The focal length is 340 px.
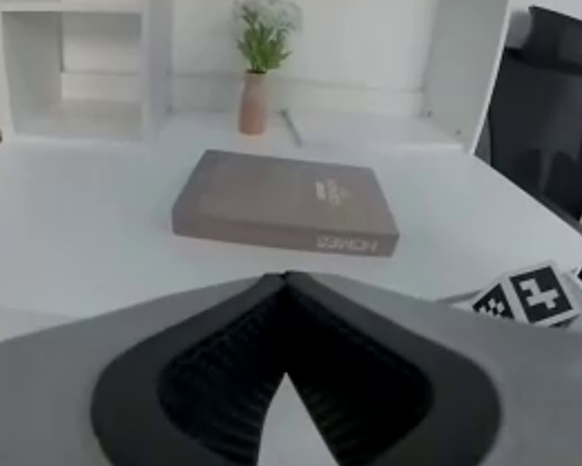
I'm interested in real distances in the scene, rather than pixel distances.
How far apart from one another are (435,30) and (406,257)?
2.276ft

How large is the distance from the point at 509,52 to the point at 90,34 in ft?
3.736

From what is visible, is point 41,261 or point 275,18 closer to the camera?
point 41,261

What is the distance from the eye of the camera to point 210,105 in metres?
0.770

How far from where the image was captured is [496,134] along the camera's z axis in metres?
0.860

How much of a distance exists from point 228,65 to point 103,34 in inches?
12.37

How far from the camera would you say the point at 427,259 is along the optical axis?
431 millimetres

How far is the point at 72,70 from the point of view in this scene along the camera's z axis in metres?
0.665

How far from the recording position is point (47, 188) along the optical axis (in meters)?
0.441

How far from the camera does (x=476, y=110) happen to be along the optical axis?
2.262 ft

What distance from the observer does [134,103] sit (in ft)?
2.368

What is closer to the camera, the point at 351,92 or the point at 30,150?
the point at 30,150

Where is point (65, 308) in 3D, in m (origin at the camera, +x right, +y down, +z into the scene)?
(-0.216, 0.087, 0.312)

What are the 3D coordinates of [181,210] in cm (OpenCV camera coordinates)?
(-13.0, -2.2, 39.8)

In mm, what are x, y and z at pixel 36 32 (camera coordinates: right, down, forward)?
(-527, -358, 497)

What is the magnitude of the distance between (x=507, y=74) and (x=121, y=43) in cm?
105.5

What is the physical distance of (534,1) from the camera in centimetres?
72.5

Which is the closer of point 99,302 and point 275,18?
point 99,302

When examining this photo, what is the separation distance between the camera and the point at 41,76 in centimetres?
56.2

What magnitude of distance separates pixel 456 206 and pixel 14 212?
2.175 ft

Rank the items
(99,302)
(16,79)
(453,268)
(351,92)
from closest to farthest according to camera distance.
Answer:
1. (99,302)
2. (453,268)
3. (16,79)
4. (351,92)

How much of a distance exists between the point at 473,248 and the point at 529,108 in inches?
28.06

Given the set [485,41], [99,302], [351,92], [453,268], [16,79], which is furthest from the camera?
[351,92]
